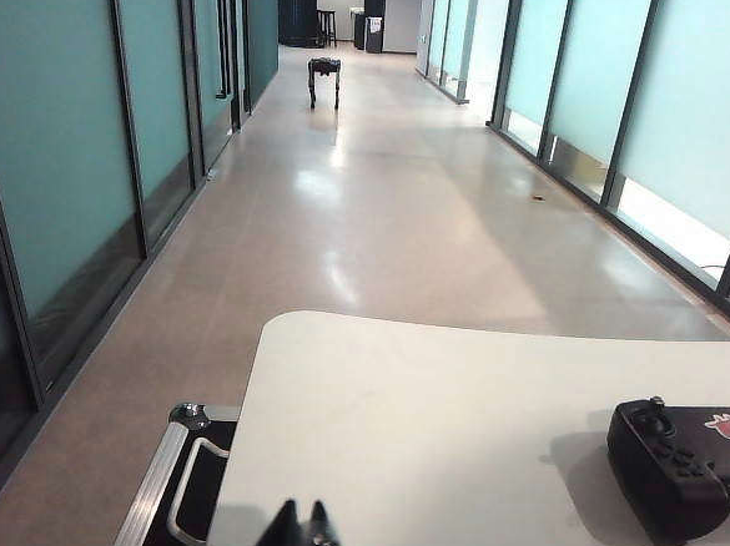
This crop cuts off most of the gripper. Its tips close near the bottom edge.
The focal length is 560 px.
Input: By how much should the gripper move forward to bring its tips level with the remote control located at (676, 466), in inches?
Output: 8.8 in
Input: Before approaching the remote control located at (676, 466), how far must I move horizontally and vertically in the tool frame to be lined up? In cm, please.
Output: Right: 22.7 cm, down: 21.3 cm
